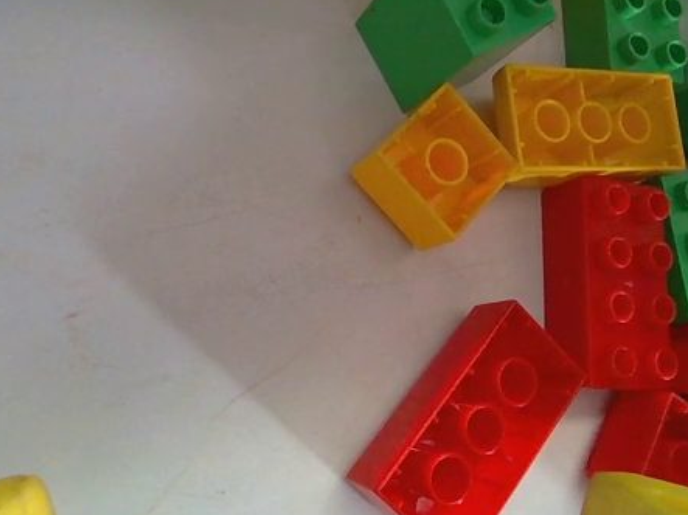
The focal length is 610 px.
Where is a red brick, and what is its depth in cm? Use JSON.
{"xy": [469, 428], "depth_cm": 15.8}
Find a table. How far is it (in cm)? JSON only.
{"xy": [44, 219], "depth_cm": 15.0}
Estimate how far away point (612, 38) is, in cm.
19.3
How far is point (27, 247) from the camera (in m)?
0.15
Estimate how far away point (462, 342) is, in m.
0.17
